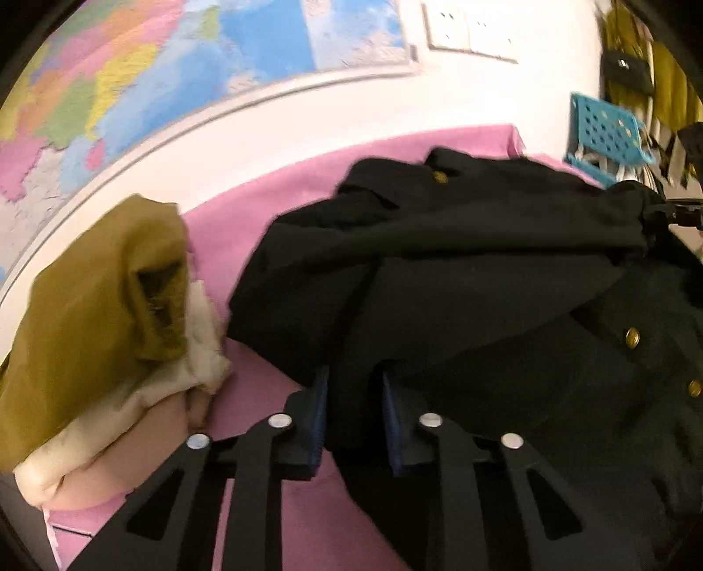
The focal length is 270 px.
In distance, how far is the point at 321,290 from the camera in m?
0.141

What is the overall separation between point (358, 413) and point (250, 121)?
1.017ft

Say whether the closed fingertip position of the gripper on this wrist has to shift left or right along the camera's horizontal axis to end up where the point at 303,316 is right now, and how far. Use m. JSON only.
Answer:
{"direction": "left", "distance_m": 0.025}

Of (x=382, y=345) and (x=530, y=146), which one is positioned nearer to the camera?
(x=382, y=345)

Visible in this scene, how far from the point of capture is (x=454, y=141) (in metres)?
0.365

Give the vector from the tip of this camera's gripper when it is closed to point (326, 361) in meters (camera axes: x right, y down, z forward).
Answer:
(-0.012, -0.006, -0.010)

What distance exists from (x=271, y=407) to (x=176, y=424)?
6.2cm

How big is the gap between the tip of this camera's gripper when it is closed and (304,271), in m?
0.059

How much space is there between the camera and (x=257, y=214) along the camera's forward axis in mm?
296

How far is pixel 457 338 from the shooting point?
0.349 feet

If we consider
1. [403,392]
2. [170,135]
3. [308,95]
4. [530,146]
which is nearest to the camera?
[403,392]

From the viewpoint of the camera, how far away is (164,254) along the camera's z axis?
13.6cm

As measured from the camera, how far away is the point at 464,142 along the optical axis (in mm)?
372

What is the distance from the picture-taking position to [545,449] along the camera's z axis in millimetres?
95

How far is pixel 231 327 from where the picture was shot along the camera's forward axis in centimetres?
16.8

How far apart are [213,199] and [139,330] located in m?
0.229

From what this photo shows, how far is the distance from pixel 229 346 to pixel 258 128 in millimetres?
245

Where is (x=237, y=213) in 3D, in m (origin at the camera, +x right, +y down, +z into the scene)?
(-0.138, -0.101, 0.289)

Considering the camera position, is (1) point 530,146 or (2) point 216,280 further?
(1) point 530,146

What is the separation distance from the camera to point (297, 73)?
0.225 meters

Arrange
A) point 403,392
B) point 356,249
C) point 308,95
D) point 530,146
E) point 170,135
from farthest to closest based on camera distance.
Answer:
1. point 530,146
2. point 308,95
3. point 170,135
4. point 356,249
5. point 403,392

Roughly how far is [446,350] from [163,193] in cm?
33.2

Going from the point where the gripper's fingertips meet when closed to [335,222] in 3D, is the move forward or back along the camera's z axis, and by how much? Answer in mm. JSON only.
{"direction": "forward", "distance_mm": 78}

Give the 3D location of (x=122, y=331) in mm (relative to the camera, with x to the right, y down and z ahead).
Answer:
(-113, 16, 96)

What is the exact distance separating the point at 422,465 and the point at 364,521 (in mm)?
78

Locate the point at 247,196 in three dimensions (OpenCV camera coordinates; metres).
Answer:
(-0.126, -0.121, 0.290)

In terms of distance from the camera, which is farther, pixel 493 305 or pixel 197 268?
pixel 197 268
